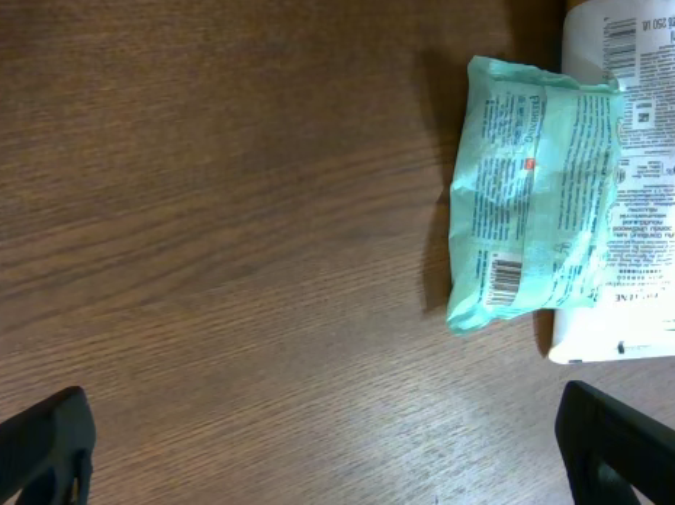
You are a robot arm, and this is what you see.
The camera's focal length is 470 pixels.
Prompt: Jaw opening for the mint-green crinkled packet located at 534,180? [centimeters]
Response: roughly 6.9 cm

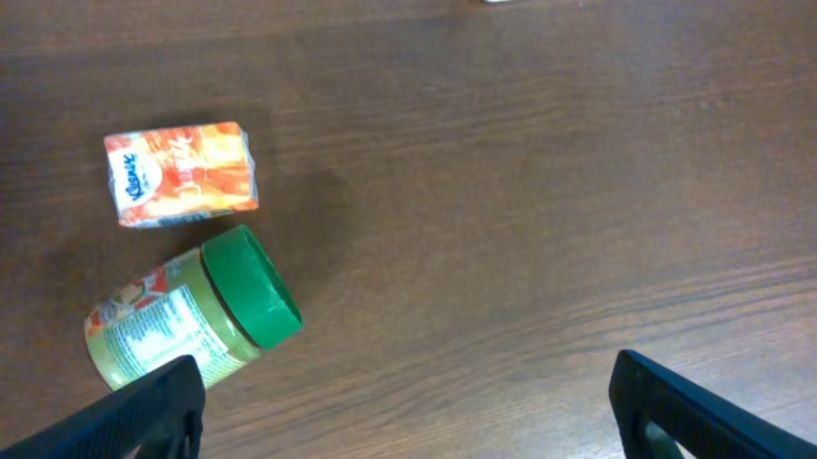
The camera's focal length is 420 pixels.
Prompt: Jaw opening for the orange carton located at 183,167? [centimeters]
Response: roughly 5.4 cm

